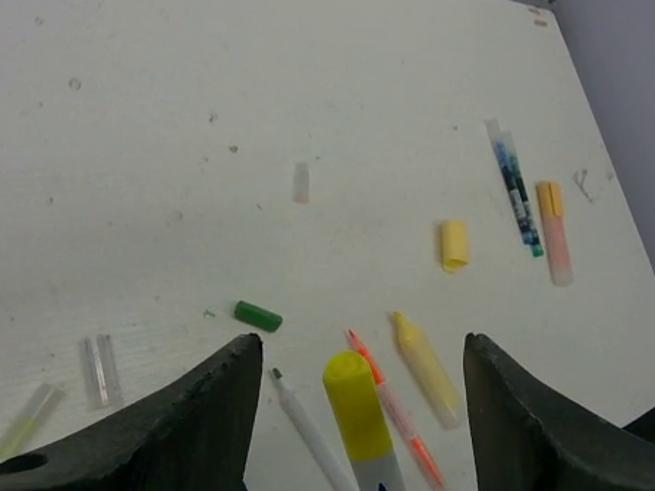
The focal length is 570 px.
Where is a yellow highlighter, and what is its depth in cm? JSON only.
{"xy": [349, 377], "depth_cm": 14.4}
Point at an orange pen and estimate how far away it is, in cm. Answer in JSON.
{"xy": [424, 458], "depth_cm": 42.8}
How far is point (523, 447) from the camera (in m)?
0.087
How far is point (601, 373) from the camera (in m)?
0.600
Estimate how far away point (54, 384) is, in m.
0.305
